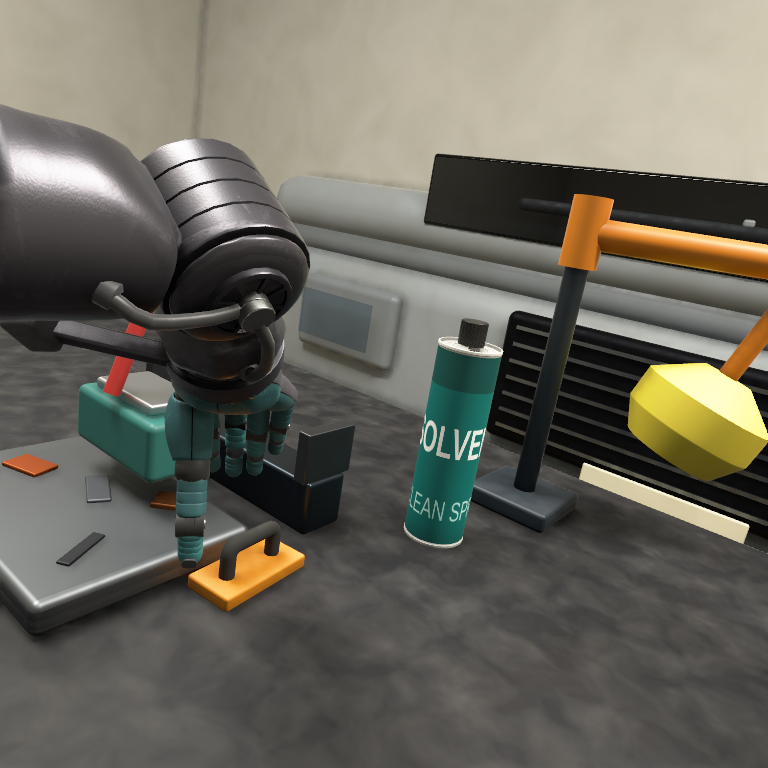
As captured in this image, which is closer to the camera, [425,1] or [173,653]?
[173,653]

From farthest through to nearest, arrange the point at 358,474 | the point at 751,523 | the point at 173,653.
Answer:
the point at 751,523 → the point at 358,474 → the point at 173,653

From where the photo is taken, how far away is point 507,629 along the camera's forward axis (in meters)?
0.547

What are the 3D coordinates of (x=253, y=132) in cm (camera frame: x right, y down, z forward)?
(-74.8, -144.2, 351.6)

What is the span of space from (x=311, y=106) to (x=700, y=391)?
303.2 centimetres

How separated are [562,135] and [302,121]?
4.861 ft

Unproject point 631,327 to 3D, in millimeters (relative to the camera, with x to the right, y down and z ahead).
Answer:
(893, -204, 2213)

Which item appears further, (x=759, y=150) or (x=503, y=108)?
(x=503, y=108)

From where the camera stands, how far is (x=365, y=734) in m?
0.414

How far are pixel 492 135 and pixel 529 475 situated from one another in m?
2.193

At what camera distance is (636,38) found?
2.218m

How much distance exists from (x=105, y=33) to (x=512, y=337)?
108.66 inches

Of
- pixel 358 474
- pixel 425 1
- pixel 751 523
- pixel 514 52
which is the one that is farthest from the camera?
pixel 425 1

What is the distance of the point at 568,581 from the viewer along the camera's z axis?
64.0cm

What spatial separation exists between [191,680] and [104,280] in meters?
0.334

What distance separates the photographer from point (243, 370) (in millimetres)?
305

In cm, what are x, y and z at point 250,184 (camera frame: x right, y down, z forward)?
(-5.6, -8.3, 25.7)

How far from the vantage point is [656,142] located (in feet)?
7.274

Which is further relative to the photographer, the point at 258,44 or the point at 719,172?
the point at 258,44

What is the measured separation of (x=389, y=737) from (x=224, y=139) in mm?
3807

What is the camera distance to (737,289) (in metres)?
1.949

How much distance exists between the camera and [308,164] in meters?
3.281

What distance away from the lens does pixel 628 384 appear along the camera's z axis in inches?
84.04
